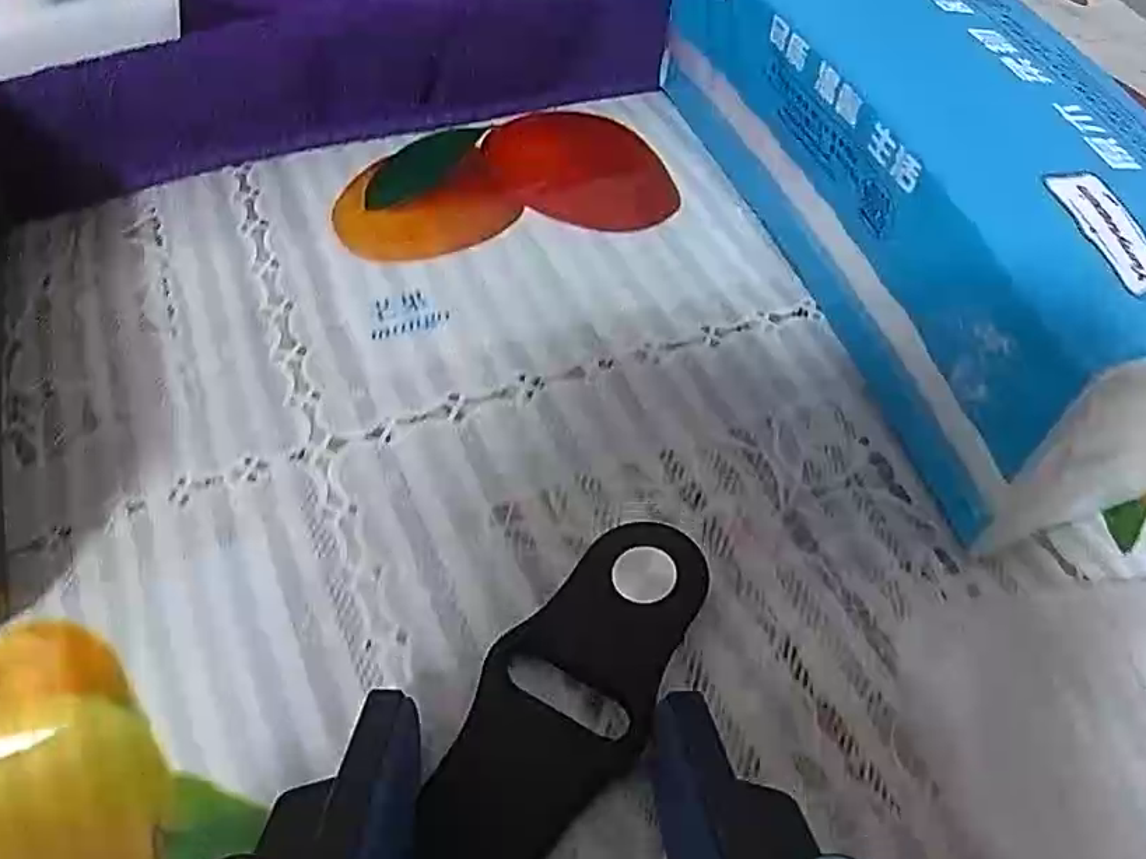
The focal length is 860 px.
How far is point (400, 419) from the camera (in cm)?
16.0
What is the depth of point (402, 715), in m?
0.113
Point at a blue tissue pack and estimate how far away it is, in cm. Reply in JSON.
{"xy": [968, 225], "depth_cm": 12.0}
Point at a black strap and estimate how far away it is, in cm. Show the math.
Location: (532, 757)
Edges: (443, 754), (576, 821)
Size in the image = √((576 − 443)² + (821 − 754)²) = 149 px
Physical size ≈ 2.2 cm
Depth = focal length × physical size / size in the image = 860 × 2.2 / 149 = 12.7 cm
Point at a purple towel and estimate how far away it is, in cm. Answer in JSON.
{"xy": [325, 44], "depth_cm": 18.2}
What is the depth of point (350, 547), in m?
0.144
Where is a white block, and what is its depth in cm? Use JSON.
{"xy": [66, 25], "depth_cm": 17.7}
